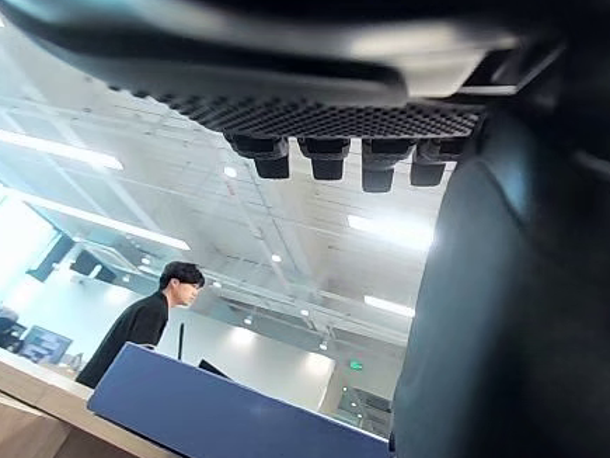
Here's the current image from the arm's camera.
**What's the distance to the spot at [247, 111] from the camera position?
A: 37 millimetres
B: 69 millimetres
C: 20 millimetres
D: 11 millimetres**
B

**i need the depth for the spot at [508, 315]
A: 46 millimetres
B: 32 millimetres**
A

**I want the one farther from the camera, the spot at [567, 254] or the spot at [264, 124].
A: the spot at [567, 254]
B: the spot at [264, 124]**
B

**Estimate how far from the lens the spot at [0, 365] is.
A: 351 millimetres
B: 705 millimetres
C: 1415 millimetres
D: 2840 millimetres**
A

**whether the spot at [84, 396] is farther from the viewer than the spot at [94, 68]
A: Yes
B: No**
A

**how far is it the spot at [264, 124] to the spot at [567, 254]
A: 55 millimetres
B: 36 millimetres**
A

